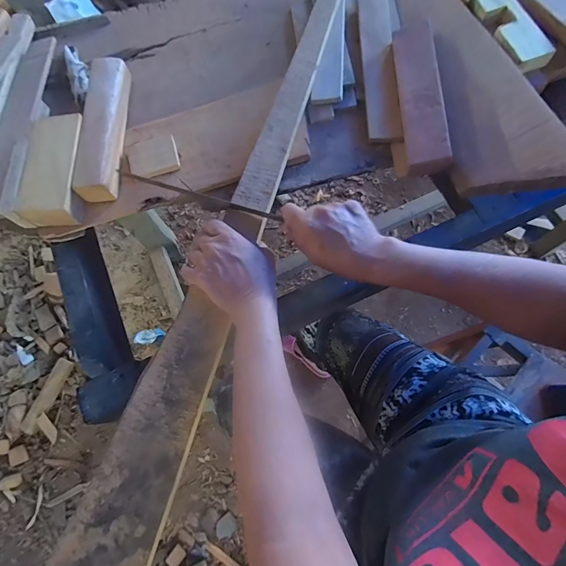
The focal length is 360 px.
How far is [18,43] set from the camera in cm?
55.8

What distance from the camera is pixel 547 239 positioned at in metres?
1.039

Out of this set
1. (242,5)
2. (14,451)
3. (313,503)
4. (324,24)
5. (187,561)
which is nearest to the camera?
(313,503)

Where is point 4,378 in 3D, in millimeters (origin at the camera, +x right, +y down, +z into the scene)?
(-891, 306, 1137)

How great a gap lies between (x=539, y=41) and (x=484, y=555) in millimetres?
556

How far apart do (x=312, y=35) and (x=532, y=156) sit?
0.329 metres

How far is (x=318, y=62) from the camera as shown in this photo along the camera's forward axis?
1.614ft

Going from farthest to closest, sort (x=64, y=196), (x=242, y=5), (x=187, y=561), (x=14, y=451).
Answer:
(x=14, y=451), (x=187, y=561), (x=242, y=5), (x=64, y=196)

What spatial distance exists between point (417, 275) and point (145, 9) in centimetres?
65.1

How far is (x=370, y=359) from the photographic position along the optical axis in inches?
22.17

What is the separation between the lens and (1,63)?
523mm

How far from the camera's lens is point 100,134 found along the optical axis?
1.577 feet

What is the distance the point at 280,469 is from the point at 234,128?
432 mm

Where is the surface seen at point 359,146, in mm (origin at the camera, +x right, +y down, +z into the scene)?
(105, -189, 491)

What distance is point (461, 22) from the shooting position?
1.578 feet

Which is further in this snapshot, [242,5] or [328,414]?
[328,414]

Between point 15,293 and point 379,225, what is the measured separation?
126.1cm

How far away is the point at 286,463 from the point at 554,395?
0.532 m

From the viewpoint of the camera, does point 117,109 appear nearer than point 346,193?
Yes

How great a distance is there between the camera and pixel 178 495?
3.318ft

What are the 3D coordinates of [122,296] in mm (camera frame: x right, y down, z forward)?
(-525, 44, 1165)

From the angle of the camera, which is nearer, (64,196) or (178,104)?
(64,196)

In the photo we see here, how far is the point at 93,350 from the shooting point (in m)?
0.438
